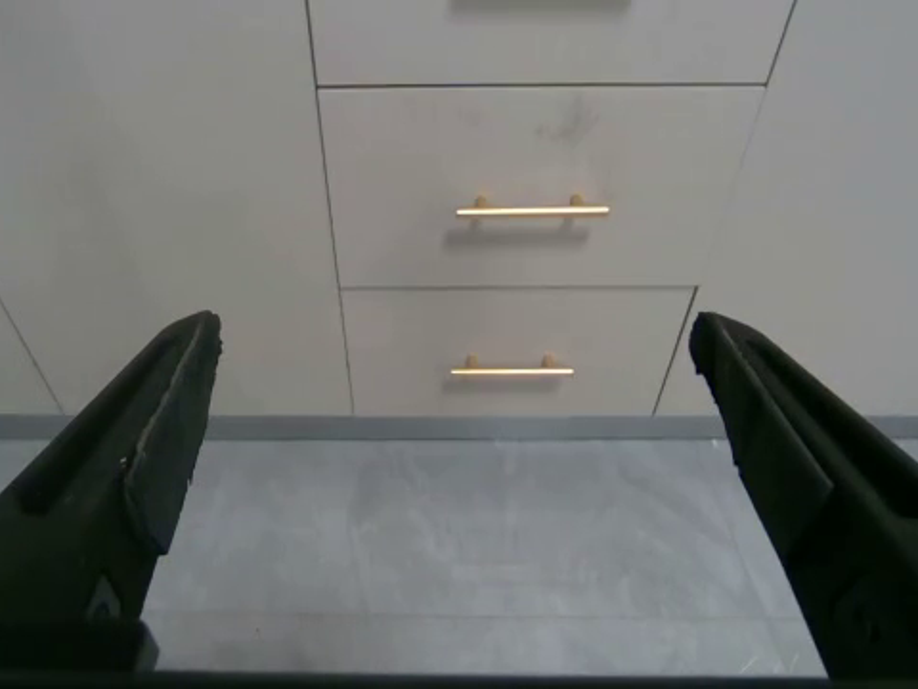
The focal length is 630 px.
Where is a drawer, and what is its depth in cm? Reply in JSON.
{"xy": [605, 332], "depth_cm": 77.7}
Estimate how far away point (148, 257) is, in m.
0.698
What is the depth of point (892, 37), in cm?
54.4
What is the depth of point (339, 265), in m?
0.705
